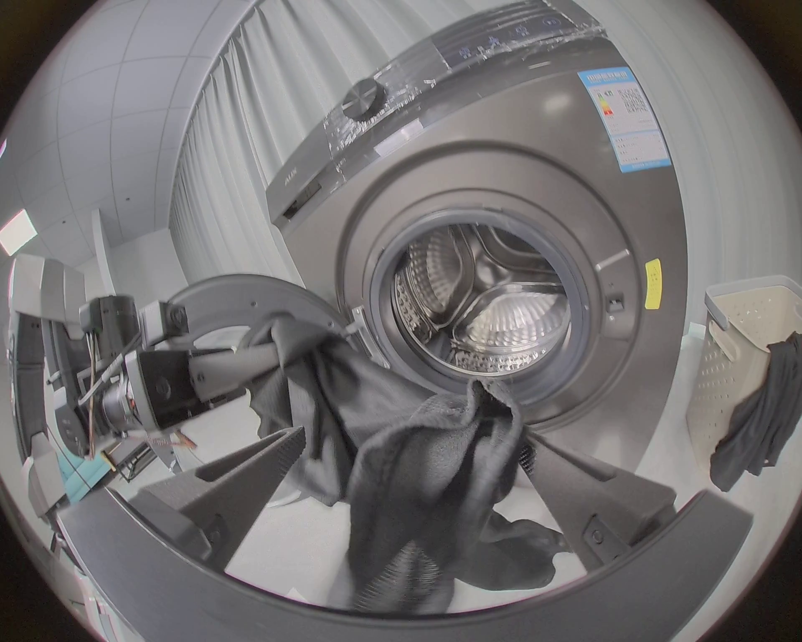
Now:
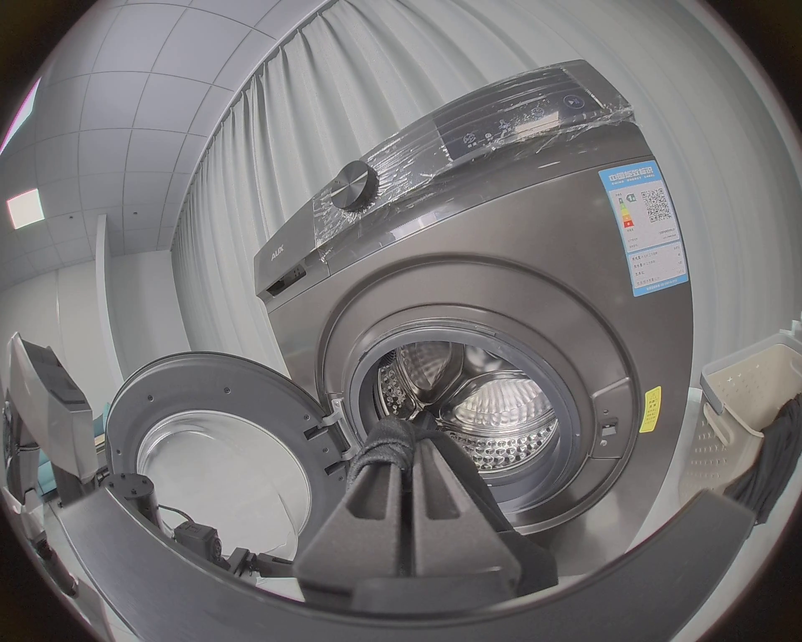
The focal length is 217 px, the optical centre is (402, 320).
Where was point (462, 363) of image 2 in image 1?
[472, 281]
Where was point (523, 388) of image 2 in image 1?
[531, 306]
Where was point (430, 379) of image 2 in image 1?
[442, 301]
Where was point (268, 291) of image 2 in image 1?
[284, 216]
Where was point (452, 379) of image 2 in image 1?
[463, 297]
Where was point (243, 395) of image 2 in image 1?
[268, 308]
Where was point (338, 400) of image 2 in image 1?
[359, 309]
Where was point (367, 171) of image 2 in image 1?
[375, 85]
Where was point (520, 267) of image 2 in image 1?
[518, 149]
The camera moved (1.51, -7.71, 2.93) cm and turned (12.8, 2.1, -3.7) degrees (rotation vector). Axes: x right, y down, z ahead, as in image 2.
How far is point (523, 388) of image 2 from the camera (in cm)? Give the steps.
In image 1: (531, 306)
Lens distortion: too large to triangulate
Depth by eye ≈ 48.4 cm
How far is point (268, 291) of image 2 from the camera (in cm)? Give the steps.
In image 1: (284, 216)
Lens distortion: too large to triangulate
Depth by eye ≈ 36.2 cm
